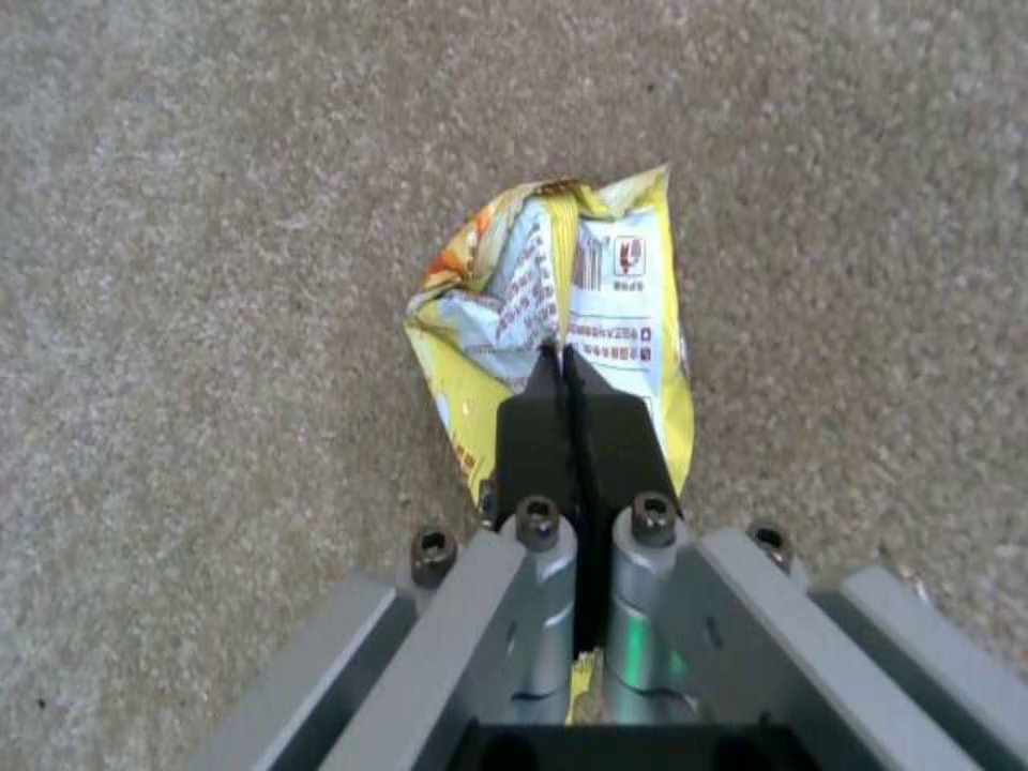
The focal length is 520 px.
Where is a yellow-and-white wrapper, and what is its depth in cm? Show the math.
Pixel: (562, 263)
Endpoints: (417, 355), (678, 327)
Size in the image = sqrt((678 - 417)**2 + (355 - 327)**2) = 262 px
True size ~ 7.3 cm
Distance from the camera = focal length * true size / size in the image = 520 * 7.3 / 262 = 14.5 cm
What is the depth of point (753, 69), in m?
0.14
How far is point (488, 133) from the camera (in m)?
0.16
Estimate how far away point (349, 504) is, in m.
0.16
